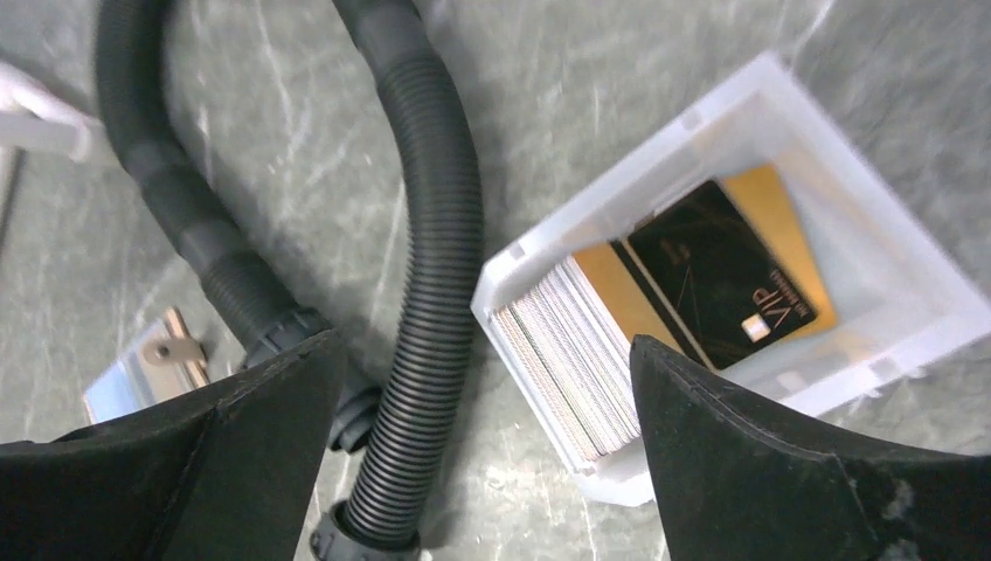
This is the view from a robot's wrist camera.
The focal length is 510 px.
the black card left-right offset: Right 10.7 cm
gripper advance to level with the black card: 9.6 cm
